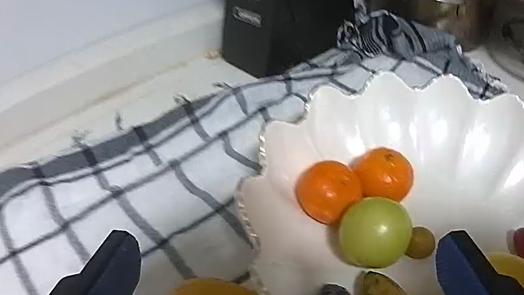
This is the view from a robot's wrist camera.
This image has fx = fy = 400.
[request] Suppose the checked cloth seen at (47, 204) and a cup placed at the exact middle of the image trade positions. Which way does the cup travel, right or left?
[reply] left
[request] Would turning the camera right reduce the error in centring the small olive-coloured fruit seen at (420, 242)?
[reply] yes
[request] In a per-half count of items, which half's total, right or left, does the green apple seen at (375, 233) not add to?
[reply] left
